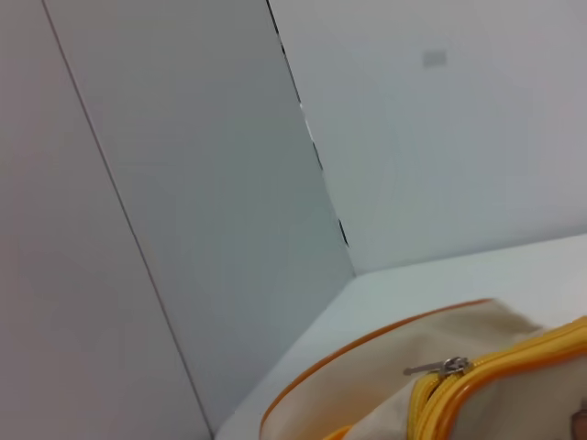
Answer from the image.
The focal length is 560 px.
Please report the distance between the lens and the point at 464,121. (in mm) About 766 millimetres from the camera.
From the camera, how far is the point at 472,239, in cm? Maybe 80.0 centimetres.
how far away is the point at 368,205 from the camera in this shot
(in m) Maybe 0.860 metres.
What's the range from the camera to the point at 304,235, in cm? It's about 78.6 centimetres away.
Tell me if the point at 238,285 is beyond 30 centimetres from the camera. Yes.
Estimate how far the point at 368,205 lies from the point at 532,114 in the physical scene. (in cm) I'd say 25.9 centimetres.
